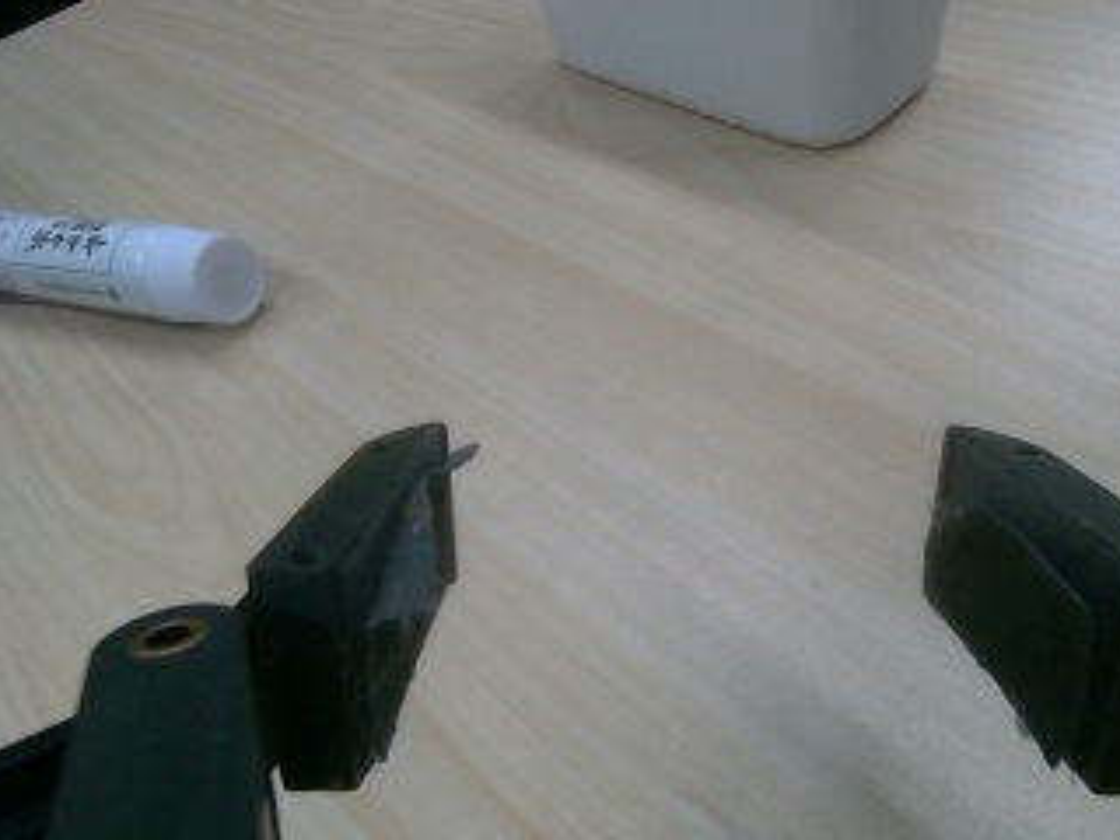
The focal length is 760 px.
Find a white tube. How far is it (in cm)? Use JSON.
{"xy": [166, 271], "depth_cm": 21.9}
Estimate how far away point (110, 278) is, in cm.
22.7
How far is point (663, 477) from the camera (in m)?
0.179
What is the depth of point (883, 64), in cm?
22.8
